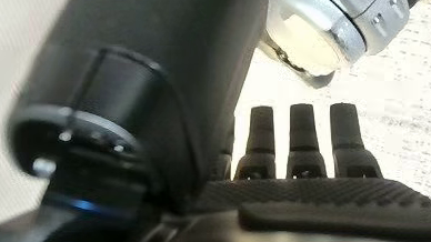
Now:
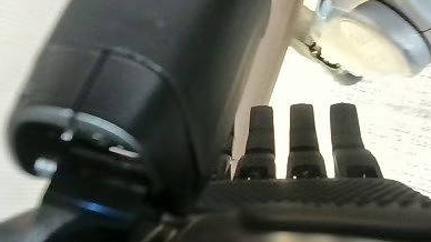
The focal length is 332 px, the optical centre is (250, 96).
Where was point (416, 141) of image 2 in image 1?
[379, 148]
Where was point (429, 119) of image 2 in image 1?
[393, 126]
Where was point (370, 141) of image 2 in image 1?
hidden
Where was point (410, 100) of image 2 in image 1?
[375, 107]
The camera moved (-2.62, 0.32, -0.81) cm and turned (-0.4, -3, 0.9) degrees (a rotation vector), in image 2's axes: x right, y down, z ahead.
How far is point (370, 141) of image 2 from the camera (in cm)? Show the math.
Match in image 1: hidden, so can't triangulate
Depth by eye ≈ 52.3 cm
